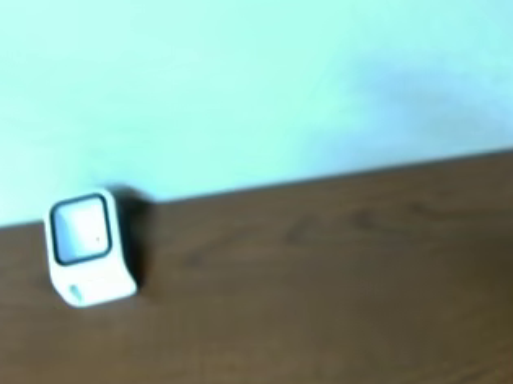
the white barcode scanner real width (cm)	9.5
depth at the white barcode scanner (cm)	61.9
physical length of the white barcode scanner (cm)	13.4
